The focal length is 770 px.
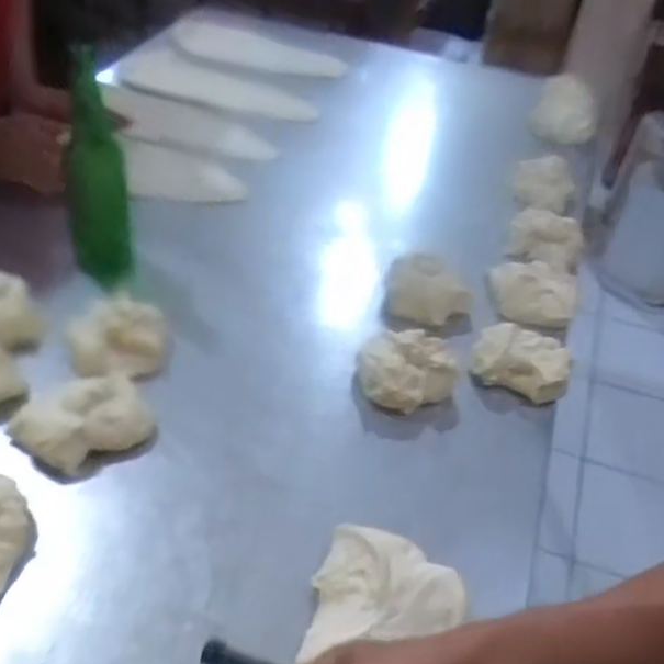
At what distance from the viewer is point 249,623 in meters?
0.66

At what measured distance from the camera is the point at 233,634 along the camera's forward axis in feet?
2.13

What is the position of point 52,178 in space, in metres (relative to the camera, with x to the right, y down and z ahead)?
(-0.403, -0.222, 1.111)

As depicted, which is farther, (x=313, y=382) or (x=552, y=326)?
(x=552, y=326)

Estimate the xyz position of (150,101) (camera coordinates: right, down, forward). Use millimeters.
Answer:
(-340, -433, 1438)

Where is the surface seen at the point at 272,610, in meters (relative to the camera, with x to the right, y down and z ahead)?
(-0.050, 0.237, 0.665)

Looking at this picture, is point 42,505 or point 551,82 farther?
point 551,82

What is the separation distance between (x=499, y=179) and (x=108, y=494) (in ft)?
3.12

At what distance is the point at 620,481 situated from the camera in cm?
207.6

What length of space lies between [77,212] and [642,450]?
5.675 ft

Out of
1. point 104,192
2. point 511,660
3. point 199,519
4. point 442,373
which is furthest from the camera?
point 104,192

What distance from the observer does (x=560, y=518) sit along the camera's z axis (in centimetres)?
196.1

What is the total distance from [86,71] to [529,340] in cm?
59.6

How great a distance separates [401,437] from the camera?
814 mm

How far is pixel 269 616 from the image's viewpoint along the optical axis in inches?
26.04

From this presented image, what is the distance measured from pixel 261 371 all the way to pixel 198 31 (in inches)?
37.53

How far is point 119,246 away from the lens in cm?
100.4

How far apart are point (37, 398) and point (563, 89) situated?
1.02 metres

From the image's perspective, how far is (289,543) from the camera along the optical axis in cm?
71.3

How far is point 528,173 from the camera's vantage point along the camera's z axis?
4.132 ft

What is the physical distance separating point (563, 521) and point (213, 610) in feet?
4.96

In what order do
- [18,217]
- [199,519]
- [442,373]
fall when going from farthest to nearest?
[18,217]
[442,373]
[199,519]
